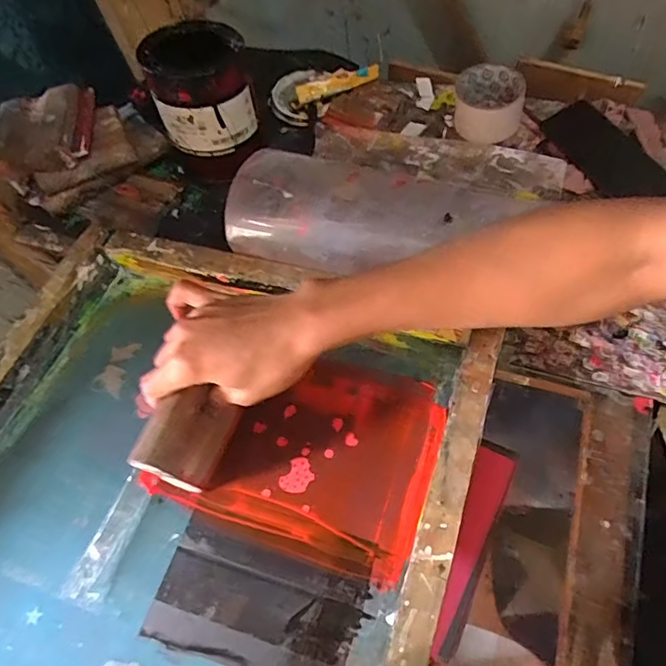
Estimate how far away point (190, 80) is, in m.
0.514
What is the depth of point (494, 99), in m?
0.582
